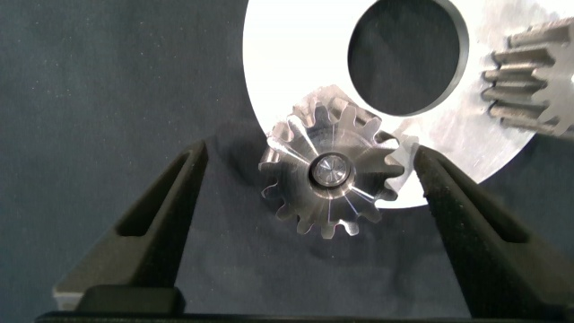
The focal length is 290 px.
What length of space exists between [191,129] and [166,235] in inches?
2.62

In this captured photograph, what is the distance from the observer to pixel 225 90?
0.432ft

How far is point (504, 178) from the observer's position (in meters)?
0.144

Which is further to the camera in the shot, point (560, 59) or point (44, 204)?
point (44, 204)

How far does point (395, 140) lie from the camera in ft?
0.360

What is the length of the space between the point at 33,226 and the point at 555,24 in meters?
0.244

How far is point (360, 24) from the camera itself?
12.4 cm

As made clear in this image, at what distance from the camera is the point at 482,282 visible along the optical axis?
8.0cm

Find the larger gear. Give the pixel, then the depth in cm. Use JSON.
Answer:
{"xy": [329, 173], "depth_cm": 10.4}

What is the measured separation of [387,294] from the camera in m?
0.162

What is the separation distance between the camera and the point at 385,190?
10.5 centimetres

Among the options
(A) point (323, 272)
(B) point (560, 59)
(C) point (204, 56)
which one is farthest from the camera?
(A) point (323, 272)

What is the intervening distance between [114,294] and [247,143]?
8.8 cm

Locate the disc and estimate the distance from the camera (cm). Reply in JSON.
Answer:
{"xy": [296, 62], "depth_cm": 12.3}

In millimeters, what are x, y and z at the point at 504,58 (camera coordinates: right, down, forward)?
(88, -41, 116)

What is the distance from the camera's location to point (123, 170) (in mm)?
142

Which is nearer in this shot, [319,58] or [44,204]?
[319,58]

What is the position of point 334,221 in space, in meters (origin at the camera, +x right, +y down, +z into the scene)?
(0.017, 0.022, 0.107)

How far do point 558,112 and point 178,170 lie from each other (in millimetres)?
135
